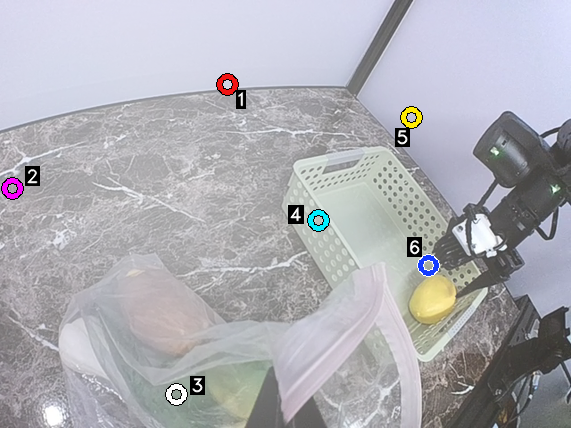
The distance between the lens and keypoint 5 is 71 cm.
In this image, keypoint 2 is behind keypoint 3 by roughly 10 cm.
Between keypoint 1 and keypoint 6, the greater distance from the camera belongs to keypoint 1.
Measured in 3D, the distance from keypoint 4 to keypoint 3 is 26 cm.
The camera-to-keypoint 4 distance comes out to 38 cm.
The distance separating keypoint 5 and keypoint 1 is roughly 47 cm.
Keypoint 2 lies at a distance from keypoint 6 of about 66 cm.
